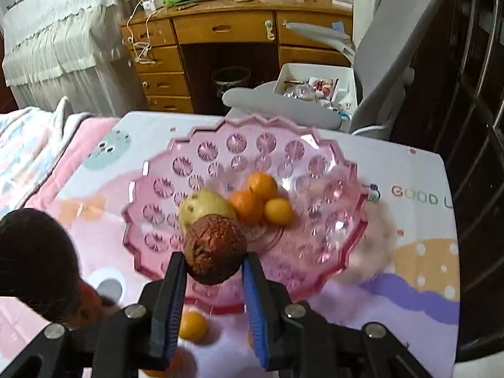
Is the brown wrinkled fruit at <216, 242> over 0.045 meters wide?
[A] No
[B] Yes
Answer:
A
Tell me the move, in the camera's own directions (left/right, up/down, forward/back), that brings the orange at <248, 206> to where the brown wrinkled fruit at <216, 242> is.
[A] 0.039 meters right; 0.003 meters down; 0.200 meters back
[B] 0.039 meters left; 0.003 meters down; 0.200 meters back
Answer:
B
